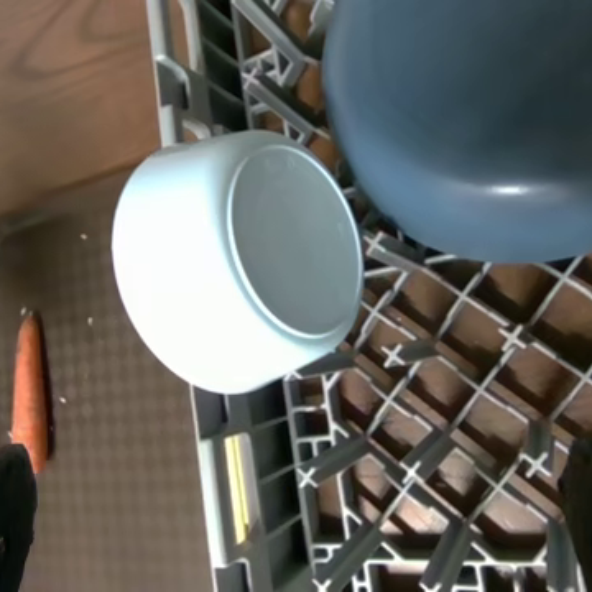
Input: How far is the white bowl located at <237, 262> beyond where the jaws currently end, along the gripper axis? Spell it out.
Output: One hundred two millimetres
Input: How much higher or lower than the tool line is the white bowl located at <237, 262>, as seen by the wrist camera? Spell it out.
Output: Up by three millimetres
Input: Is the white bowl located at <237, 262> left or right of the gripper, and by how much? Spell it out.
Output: Left by twenty-four millimetres
